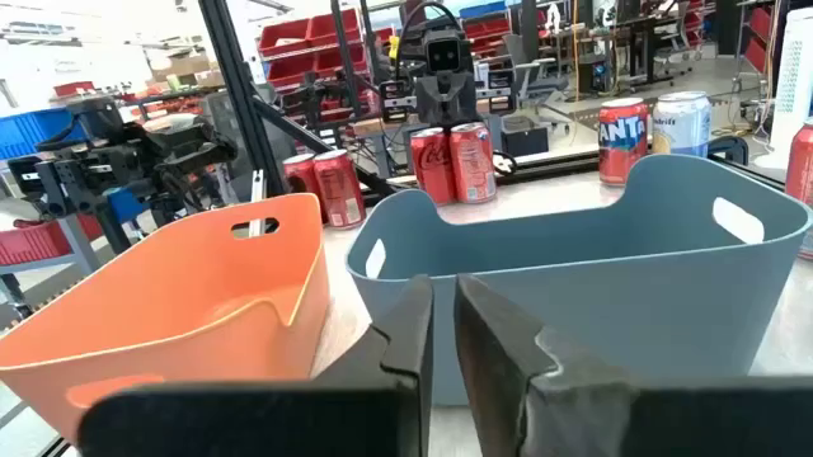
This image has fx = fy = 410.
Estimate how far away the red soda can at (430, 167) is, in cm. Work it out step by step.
Real size ≈ 5.8 cm
Endpoints: (416, 170), (451, 163)
Apparent size = √((451 - 416)² + (170 - 163)²) = 36 px
Distance = focal length · real size / apparent size = 410 · 5.8 / 36 = 66.1 cm
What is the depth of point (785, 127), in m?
2.563
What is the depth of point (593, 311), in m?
0.239
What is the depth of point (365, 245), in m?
0.311
